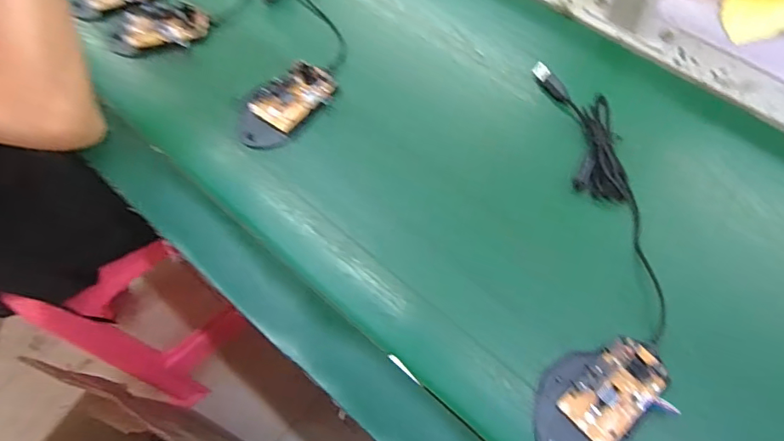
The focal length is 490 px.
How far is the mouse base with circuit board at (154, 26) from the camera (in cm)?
53.5
